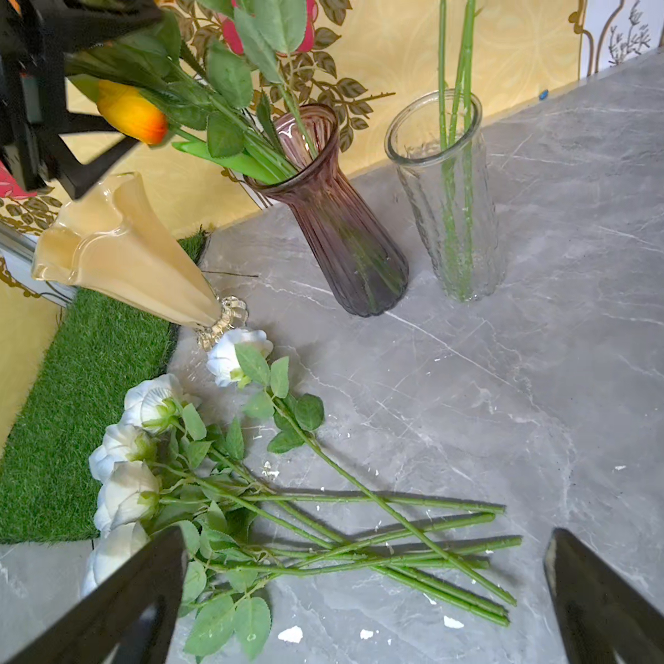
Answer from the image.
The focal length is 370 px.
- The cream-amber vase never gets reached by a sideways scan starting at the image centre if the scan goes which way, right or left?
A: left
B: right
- B
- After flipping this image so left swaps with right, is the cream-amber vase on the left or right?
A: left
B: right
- B
